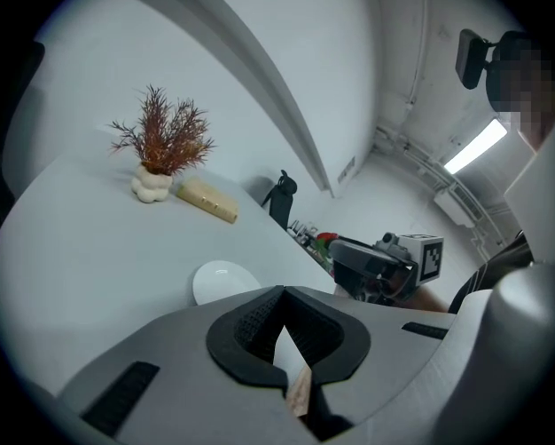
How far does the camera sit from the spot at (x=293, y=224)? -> Approx. 253.9 cm
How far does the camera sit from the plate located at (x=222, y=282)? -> Approx. 24.6 cm
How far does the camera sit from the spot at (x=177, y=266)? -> Approx. 21.0 cm
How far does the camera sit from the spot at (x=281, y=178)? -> Approx. 115.3 cm
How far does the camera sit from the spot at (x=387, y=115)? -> Approx. 145.0 cm
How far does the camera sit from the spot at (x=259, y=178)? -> Approx. 120.2 cm
